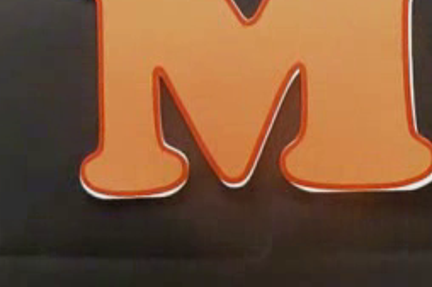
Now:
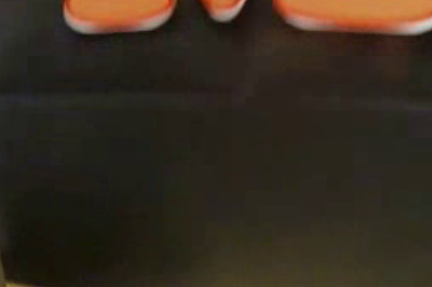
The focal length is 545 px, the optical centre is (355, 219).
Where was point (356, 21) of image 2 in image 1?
[359, 185]
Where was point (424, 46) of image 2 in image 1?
[423, 196]
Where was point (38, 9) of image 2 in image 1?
[54, 172]
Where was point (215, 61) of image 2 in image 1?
[230, 221]
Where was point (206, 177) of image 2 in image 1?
out of view
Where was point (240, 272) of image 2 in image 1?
out of view
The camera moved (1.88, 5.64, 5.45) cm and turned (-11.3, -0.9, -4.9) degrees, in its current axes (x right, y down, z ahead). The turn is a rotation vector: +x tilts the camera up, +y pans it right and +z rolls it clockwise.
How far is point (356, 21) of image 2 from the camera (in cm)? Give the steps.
Same point in image 1: (359, 185)
Lens distortion: too large to triangulate
Depth by eye ~ 47.4 cm
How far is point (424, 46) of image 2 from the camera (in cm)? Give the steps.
Same point in image 1: (423, 196)
Lens distortion: too large to triangulate
Depth by eye ~ 48.7 cm
